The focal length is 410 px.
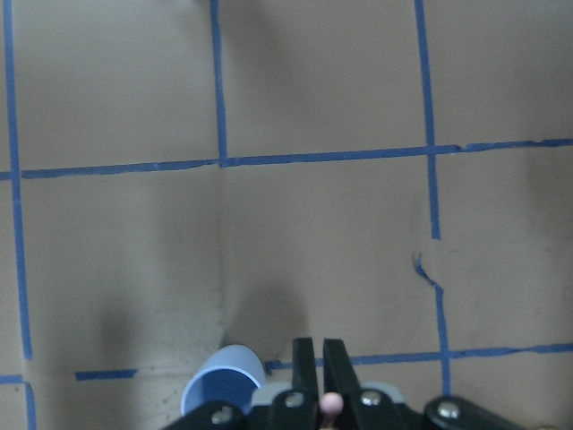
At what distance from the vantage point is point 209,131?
481mm

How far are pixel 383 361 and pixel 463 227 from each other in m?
0.180

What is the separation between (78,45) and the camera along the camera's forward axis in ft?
1.583

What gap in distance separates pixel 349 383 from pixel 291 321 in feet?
1.192

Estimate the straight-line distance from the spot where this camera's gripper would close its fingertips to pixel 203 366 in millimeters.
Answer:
273

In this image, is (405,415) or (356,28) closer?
(405,415)

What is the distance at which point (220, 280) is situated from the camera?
1.573ft

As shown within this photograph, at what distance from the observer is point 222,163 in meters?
0.481

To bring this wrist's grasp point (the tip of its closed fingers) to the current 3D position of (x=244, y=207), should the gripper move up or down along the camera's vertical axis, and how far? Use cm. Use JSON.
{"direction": "up", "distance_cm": 6.6}

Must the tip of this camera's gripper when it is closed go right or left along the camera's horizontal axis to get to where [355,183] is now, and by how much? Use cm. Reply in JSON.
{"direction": "right", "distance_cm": 6.3}

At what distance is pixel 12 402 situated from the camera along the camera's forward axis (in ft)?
1.579

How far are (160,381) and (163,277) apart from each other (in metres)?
0.121

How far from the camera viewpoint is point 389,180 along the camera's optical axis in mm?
479

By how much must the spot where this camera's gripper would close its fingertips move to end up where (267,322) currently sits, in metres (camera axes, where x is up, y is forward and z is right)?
(-0.068, 0.319, -0.039)

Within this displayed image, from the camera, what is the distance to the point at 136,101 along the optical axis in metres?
0.482

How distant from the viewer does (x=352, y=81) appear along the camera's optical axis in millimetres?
480

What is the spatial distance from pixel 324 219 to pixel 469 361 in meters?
0.234

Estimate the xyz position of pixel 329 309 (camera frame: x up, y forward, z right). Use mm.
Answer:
(-112, 478, 44)

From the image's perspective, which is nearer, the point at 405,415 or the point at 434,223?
the point at 405,415

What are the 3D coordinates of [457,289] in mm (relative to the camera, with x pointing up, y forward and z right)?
(-89, 477, 192)

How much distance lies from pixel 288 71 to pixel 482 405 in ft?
1.466

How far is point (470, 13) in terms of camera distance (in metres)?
0.480

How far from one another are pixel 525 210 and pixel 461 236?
8.0 cm

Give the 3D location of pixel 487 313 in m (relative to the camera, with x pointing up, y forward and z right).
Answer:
(-0.117, 0.477, 0.226)
